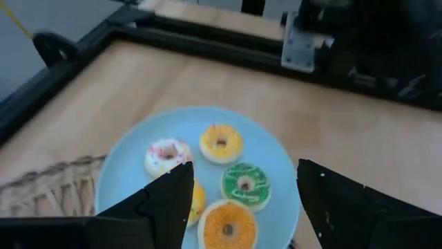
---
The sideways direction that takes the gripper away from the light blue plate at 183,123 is right.
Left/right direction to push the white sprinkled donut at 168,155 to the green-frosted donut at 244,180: right.
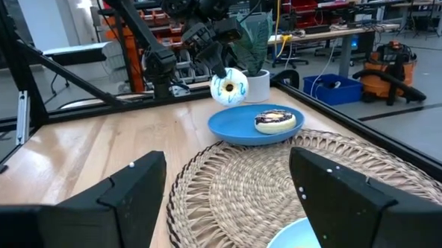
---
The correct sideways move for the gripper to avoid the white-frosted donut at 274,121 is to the left.
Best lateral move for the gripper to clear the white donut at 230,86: left.
